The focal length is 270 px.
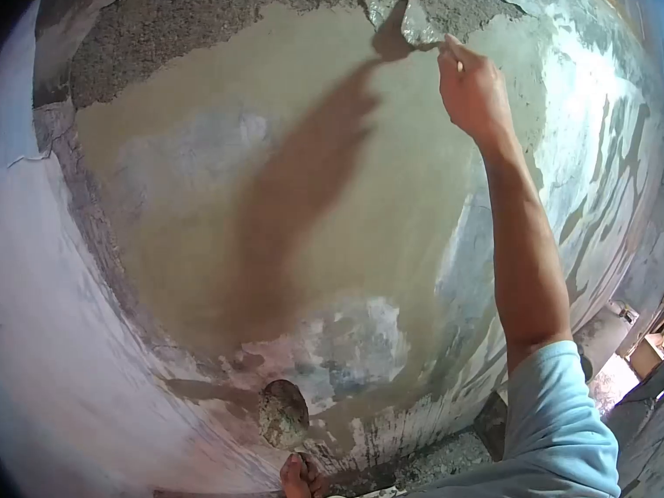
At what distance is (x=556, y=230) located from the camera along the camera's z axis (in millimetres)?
627

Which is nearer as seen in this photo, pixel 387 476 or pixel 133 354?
pixel 133 354

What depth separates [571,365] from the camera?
0.17 meters

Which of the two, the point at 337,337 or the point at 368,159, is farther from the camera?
the point at 337,337

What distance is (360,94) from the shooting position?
33.0 centimetres

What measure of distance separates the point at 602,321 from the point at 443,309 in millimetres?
1752

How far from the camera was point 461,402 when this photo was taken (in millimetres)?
1114

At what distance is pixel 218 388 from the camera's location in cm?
59.2

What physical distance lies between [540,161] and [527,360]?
505mm

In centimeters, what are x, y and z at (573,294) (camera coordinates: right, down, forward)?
(123.3, 23.3, 95.6)

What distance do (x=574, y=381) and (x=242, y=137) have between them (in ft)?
1.60

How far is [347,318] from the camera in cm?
56.8

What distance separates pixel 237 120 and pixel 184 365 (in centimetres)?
53.6

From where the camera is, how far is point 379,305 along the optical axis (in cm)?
57.4

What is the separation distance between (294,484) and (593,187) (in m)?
1.21

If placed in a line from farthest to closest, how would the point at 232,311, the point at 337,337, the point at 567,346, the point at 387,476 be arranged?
the point at 387,476 → the point at 337,337 → the point at 232,311 → the point at 567,346

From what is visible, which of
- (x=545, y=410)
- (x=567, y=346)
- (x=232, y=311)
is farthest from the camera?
(x=232, y=311)

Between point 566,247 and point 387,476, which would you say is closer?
point 566,247

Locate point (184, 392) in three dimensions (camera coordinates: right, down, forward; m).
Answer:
(-0.414, 0.383, 0.577)

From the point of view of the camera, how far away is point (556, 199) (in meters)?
0.56

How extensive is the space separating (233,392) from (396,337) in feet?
1.51

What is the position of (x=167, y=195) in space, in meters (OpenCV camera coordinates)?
(-0.240, -0.078, 0.333)

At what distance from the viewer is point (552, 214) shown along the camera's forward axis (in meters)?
0.58
